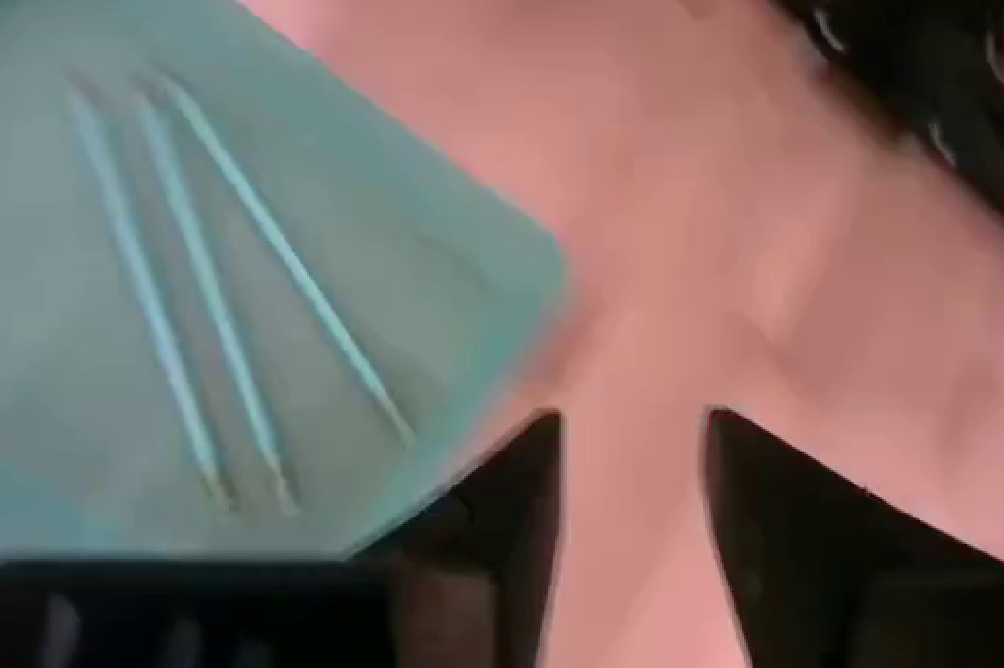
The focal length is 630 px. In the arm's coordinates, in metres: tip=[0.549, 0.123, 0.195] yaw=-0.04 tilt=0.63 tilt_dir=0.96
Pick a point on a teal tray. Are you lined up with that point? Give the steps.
Teal tray: at (435, 263)
Going straight down, the gripper lands at: (446, 435)
Error right in the picture: about -0.008 m
Error up in the picture: about 0.078 m
Picture right, in the arm's axes = (cos(yaw), sin(yaw)) = (cos(-0.04), sin(-0.04)) = (0.999, -0.040)
Picture up, in the arm's axes = (-sin(yaw), cos(yaw)) = (0.040, 0.999)
Move = error right * picture right + error up * picture up = -0.008 * (0.999, -0.040) + 0.078 * (0.040, 0.999) = (-0.005, 0.078) m
Target = tip + move = (0.549, 0.123) + (-0.005, 0.078) = (0.544, 0.201) m
Distance to move = sqrt((-0.005)^2 + 0.078^2) = 0.078 m
Lined up (within 0.02 m)? 0.078 >= 0.02, so no
